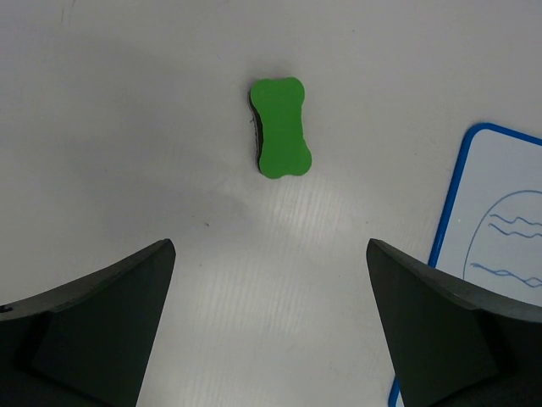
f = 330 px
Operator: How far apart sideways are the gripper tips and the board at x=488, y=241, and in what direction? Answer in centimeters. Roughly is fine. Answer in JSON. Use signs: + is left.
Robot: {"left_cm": -21}
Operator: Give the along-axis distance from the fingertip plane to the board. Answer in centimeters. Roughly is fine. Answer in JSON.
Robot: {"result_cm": 9}
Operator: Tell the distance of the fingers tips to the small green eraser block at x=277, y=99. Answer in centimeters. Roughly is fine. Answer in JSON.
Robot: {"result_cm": 13}
